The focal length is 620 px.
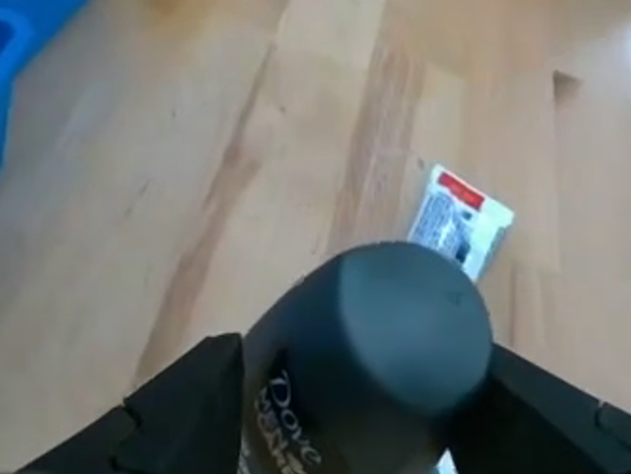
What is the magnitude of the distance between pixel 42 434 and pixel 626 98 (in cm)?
31.4

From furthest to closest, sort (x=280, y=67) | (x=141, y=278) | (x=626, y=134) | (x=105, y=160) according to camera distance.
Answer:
(x=626, y=134), (x=280, y=67), (x=105, y=160), (x=141, y=278)

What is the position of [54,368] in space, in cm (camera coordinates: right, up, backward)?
(-7.6, -3.8, -17.4)

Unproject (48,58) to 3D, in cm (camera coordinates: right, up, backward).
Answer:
(-10.7, 7.2, -24.0)

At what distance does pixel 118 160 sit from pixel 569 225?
184mm

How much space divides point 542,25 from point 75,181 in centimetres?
26.9

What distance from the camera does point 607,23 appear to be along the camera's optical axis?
367mm

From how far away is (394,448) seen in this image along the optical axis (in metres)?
0.088

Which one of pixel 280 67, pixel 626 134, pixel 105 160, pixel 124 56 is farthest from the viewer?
pixel 626 134

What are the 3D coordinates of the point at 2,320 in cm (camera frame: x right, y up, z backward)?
(-9.3, -2.5, -17.8)

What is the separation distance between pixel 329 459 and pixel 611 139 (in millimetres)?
267

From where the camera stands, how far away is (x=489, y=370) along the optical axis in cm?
8.8

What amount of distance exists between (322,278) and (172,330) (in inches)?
4.26

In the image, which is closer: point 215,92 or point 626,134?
point 215,92

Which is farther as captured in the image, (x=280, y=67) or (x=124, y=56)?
(x=280, y=67)

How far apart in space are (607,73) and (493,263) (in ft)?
0.535

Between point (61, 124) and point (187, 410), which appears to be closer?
point (187, 410)

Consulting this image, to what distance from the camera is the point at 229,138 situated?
0.792 feet

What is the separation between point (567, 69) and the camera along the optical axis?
0.329 meters

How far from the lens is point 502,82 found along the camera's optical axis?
308 millimetres

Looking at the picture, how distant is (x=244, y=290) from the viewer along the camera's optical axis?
8.09 inches

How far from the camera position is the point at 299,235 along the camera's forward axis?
0.735ft

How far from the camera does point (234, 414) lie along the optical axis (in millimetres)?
91
